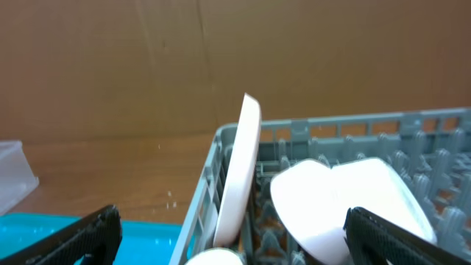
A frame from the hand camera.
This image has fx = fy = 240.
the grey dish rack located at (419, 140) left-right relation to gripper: right
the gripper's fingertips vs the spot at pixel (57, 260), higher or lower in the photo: higher
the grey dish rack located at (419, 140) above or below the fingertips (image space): above
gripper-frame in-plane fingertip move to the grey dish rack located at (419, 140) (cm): 31 to the right / 11 down
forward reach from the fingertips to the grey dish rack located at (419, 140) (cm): 29
